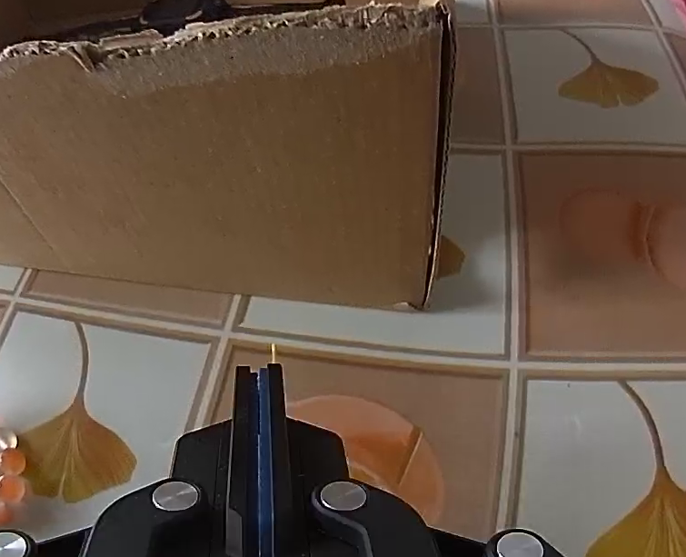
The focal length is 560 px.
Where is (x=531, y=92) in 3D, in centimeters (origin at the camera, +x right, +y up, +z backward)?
(8.9, 8.4, -23.8)

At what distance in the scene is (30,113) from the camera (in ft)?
0.406

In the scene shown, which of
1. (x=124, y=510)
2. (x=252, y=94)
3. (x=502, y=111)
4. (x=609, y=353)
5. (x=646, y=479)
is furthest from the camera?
(x=502, y=111)

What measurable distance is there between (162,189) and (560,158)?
156 mm

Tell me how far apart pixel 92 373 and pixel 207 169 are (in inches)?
3.63

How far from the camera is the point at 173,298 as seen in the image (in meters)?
0.195

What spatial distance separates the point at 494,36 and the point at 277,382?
0.231 meters

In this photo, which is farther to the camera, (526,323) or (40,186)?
(526,323)

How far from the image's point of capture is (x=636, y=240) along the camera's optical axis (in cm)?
18.7

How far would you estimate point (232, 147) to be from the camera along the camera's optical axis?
128 mm

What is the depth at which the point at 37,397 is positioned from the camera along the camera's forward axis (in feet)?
0.575

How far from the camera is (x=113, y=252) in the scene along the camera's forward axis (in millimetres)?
182

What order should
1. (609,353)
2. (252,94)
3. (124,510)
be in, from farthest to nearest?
1. (609,353)
2. (252,94)
3. (124,510)

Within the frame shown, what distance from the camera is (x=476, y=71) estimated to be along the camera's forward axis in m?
0.251

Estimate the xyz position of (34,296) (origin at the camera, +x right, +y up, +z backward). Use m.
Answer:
(-0.122, -0.008, -0.199)

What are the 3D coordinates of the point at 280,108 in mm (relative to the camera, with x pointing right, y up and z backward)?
(-13, 36, -116)

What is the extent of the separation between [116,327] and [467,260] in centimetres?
12.7

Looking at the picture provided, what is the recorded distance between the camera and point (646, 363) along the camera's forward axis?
0.162 meters

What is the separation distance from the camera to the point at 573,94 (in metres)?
0.233

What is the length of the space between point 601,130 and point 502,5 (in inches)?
4.36

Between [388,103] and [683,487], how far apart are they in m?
0.140

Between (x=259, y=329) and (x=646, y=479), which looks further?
(x=259, y=329)

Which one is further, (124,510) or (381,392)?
(381,392)
